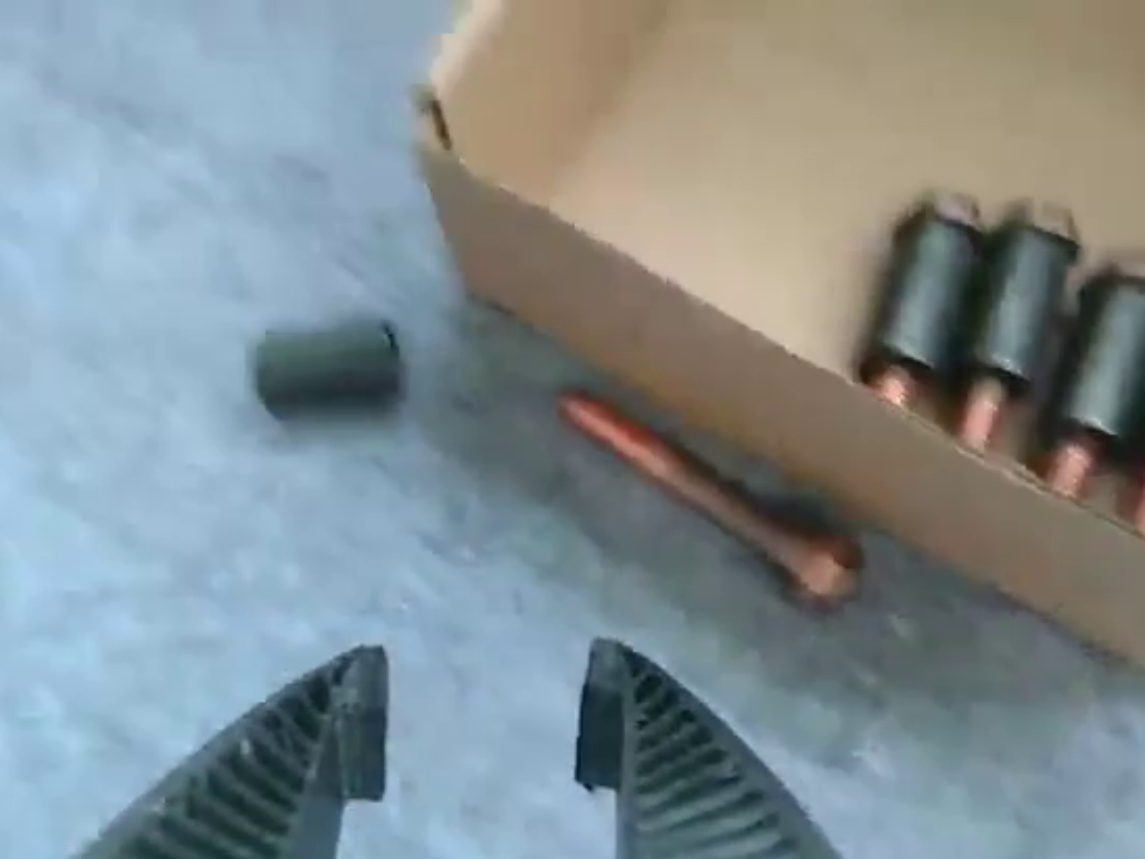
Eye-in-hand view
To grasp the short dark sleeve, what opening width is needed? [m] 0.022
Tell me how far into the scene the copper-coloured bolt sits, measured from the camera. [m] 0.214
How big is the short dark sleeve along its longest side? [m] 0.038
